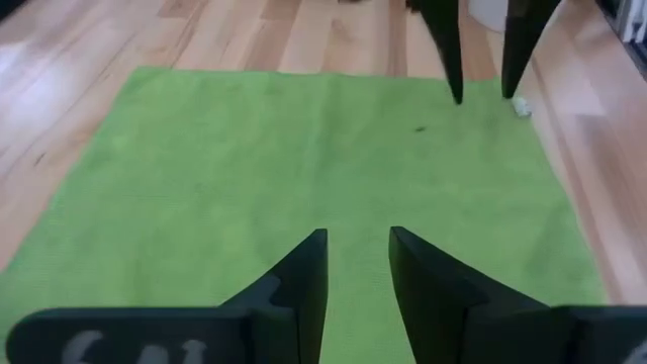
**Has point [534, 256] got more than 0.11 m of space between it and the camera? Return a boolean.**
true

